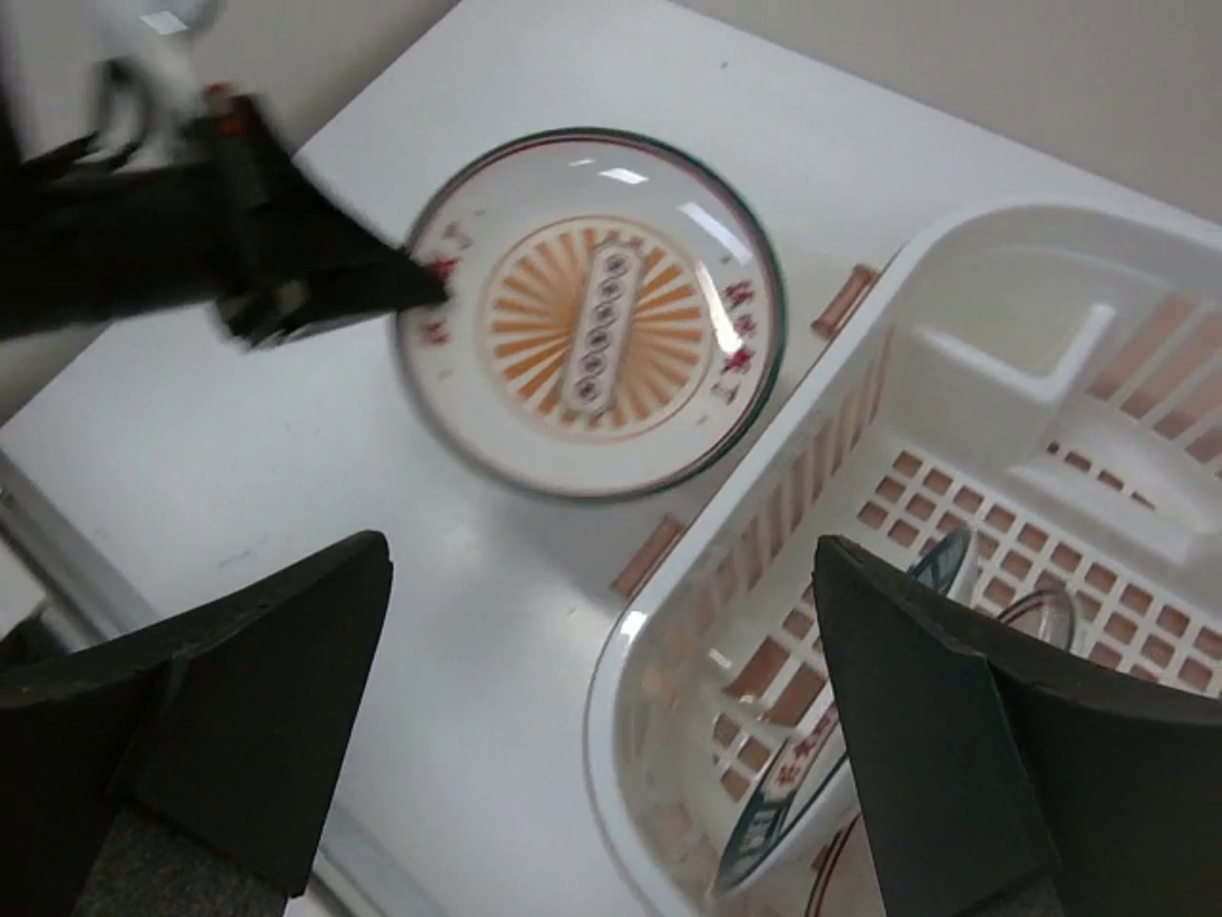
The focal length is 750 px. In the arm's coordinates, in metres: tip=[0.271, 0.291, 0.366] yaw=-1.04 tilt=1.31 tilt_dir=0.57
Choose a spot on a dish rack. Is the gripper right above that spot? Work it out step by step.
Dish rack: at (1020, 386)
Going straight down, the gripper lands at: (699, 718)
Error right in the image: about 0.185 m
Error up in the image: about 0.161 m
Image right, in the arm's axes = (cos(yaw), sin(yaw)) = (cos(-1.04), sin(-1.04)) = (0.506, -0.862)
Image up, in the arm's axes = (-sin(yaw), cos(yaw)) = (0.862, 0.506)
Move = error right * image right + error up * image up = 0.185 * (0.506, -0.862) + 0.161 * (0.862, 0.506) = (0.232, -0.078) m
New position = tip + move = (0.271, 0.291) + (0.232, -0.078) = (0.503, 0.213) m
Length of the move = sqrt(0.232^2 + (-0.078)^2) = 0.245 m
Lined up (within 0.02 m)? 0.245 >= 0.02, so no
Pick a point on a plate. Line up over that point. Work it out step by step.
Plate: at (596, 362)
Going straight down, the gripper lands at: (699, 718)
Error right in the image: about -0.041 m
Error up in the image: about 0.167 m
Image right, in the arm's axes = (cos(yaw), sin(yaw)) = (cos(-1.04), sin(-1.04)) = (0.506, -0.862)
Image up, in the arm's axes = (-sin(yaw), cos(yaw)) = (0.862, 0.506)
Move = error right * image right + error up * image up = -0.041 * (0.506, -0.862) + 0.167 * (0.862, 0.506) = (0.123, 0.120) m
New position = tip + move = (0.271, 0.291) + (0.123, 0.120) = (0.394, 0.411) m
Length of the move = sqrt(0.123^2 + 0.120^2) = 0.172 m
Lined up before moving (within 0.02 m)? 0.172 >= 0.02, so no
